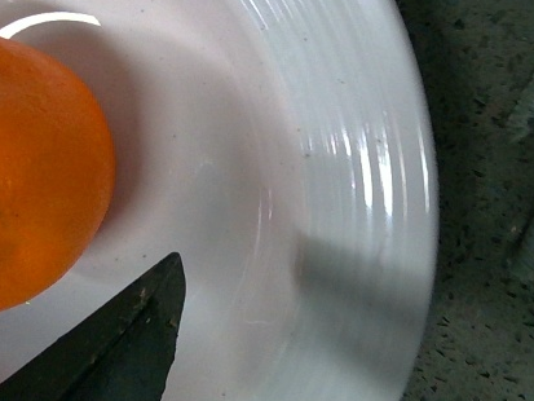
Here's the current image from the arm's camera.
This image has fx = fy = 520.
Q1. Horizontal and vertical move so the jaws point at the orange at (21, 154) in centimetres? Positive means right and down.
A1. -7.6, -1.5

Q2. Could you work out how far sideways the hand needs to shift to line up with the plate at (247, 66) in centimetres? Positive means right.
A2. -3.1

Q3. Per the end effector's camera, does it need to go up or down to point at the plate at (247, 66)?
A3. up

